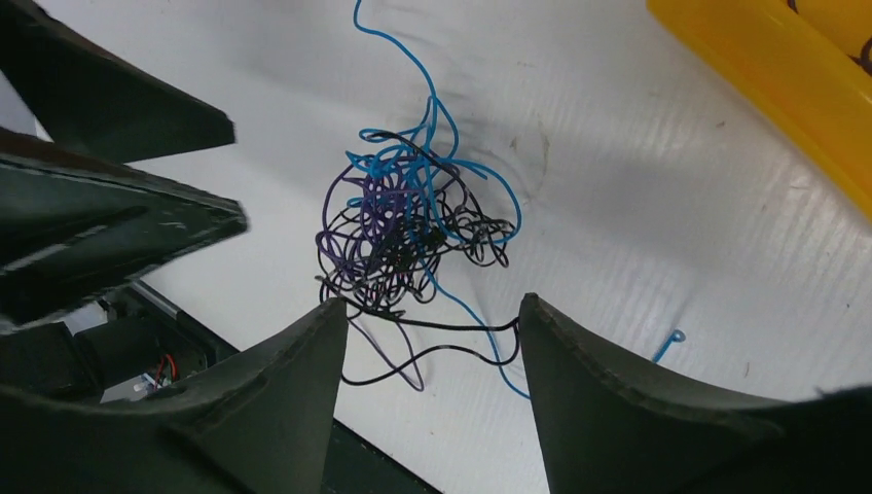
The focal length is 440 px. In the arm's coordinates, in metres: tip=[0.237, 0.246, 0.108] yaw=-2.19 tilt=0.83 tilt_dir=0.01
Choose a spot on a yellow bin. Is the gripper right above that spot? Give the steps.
Yellow bin: at (789, 46)
Going straight down, the gripper lands at: (528, 242)
Gap right in the image ≈ 0.091 m
Gap up in the image ≈ 0.076 m
Image right, in the arm's axes = (cos(yaw), sin(yaw)) = (cos(-2.19), sin(-2.19)) = (-0.580, -0.814)
Image up, in the arm's axes = (-sin(yaw), cos(yaw)) = (0.814, -0.580)
Move = gap right × image right + gap up × image up = 0.091 × (-0.580, -0.814) + 0.076 × (0.814, -0.580) = (0.009, -0.118) m
New position = tip + move = (0.237, 0.246) + (0.009, -0.118) = (0.246, 0.128) m
Distance to move = √(0.009² + (-0.118)²) = 0.118 m
Lined up (within 0.02 m)? 0.118 ≥ 0.02, so no
